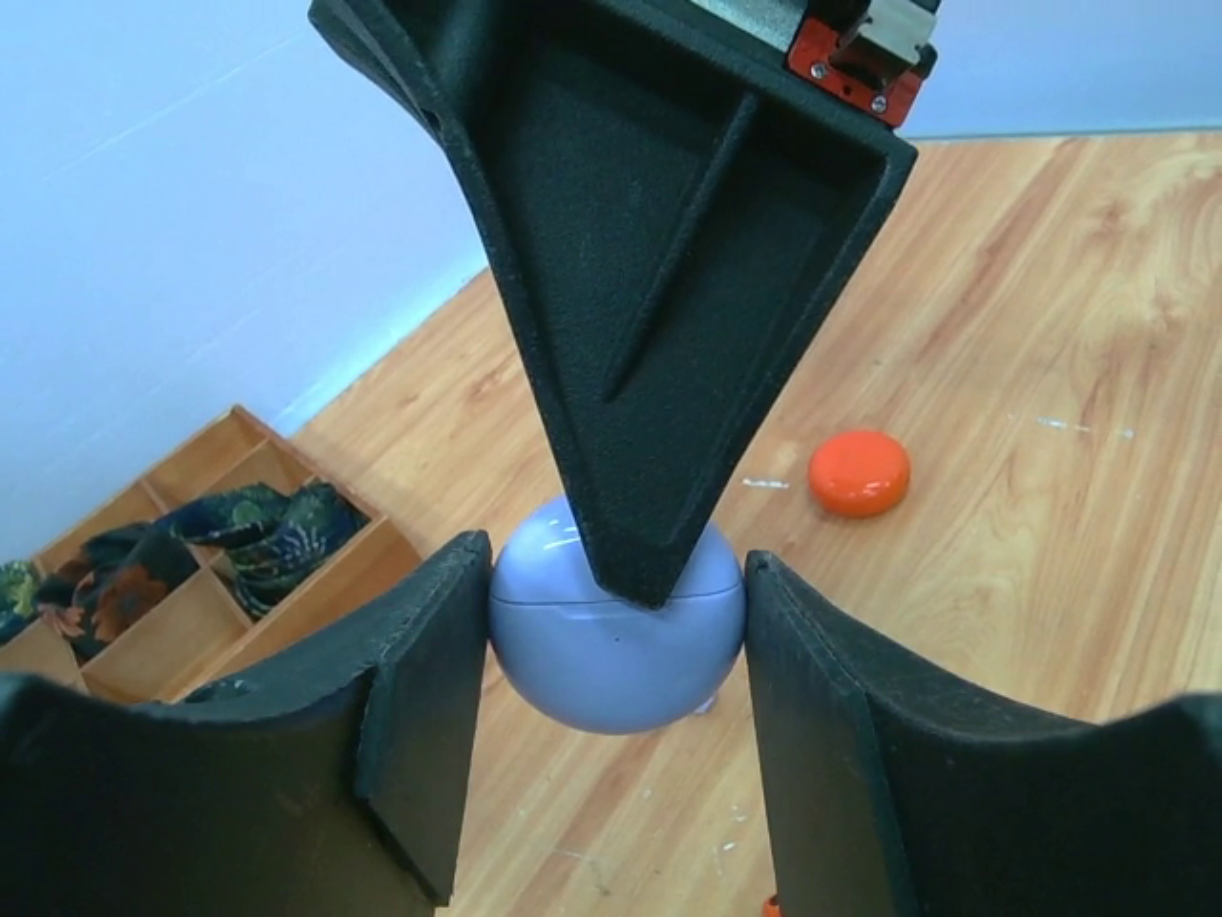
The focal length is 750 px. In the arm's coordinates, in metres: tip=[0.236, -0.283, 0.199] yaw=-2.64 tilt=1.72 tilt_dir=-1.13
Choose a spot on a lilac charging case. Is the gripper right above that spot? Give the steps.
Lilac charging case: at (613, 667)
Going straight down, the gripper lands at: (801, 890)
Offset right in the picture ≈ -0.001 m
Offset up in the picture ≈ -0.026 m (measured in the arm's xy plane; from this camera angle, the point appears above the landing spot)
Picture right, in the arm's axes = (cos(yaw), sin(yaw)) = (cos(-2.64), sin(-2.64)) = (-0.877, -0.481)
Picture up, in the arm's axes = (-sin(yaw), cos(yaw)) = (0.481, -0.877)
Move = offset right · picture right + offset up · picture up = -0.001 · (-0.877, -0.481) + (-0.026) · (0.481, -0.877) = (-0.012, 0.023) m
Goal = tip + move = (0.236, -0.283) + (-0.012, 0.023) = (0.224, -0.260) m
Distance to move = √((-0.012)² + 0.023²) = 0.026 m
Lined up (within 0.02 m)? 0.026 ≥ 0.02, so no
